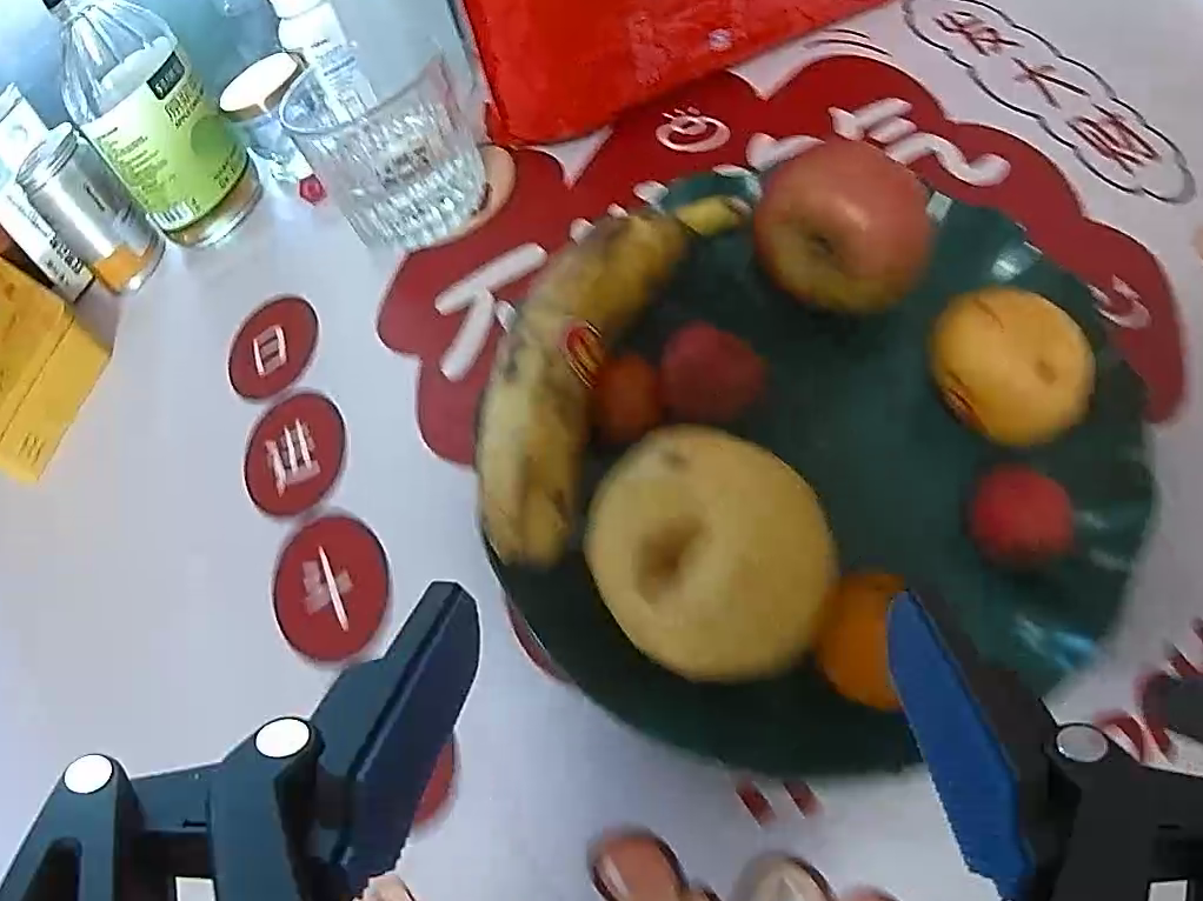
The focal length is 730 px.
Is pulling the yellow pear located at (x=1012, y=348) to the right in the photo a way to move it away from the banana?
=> yes
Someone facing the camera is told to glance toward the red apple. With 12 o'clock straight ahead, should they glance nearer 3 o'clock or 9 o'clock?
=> 9 o'clock
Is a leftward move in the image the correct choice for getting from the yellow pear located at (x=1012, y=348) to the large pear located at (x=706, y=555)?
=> yes
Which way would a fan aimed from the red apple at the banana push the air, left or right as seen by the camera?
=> left
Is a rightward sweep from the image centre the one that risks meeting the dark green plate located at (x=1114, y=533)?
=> yes
